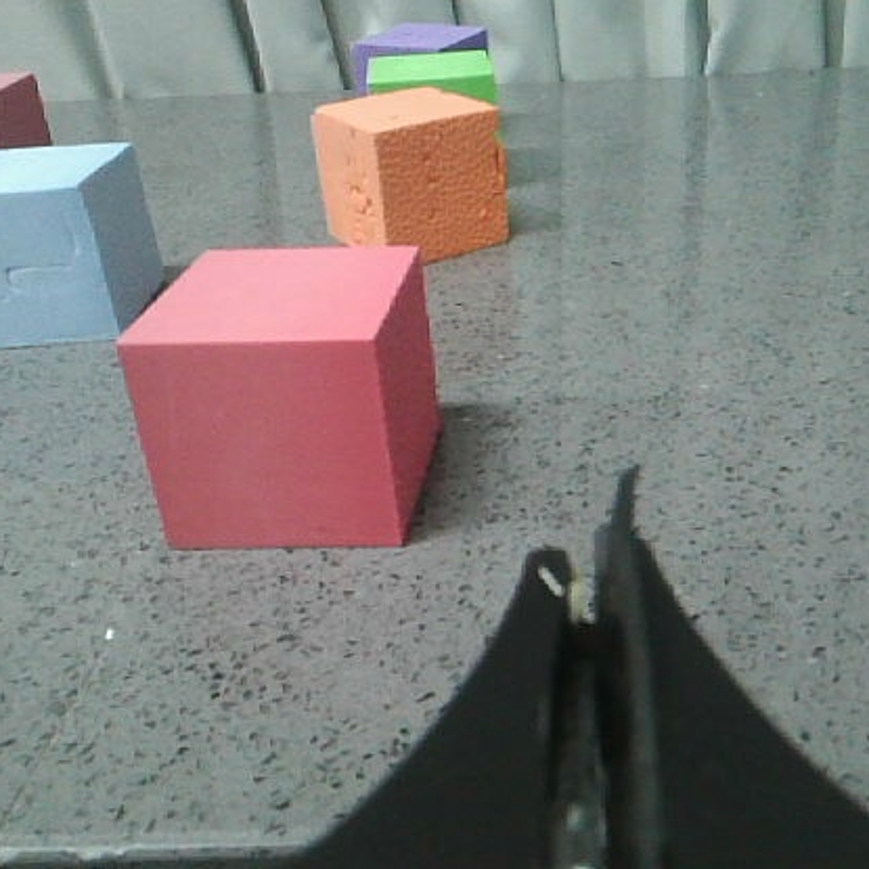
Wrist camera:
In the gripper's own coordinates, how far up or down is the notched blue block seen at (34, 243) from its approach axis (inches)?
Shift 1.1 in down.
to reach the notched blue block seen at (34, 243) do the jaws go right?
no
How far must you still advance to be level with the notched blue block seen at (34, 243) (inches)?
Around 10.3 in forward.
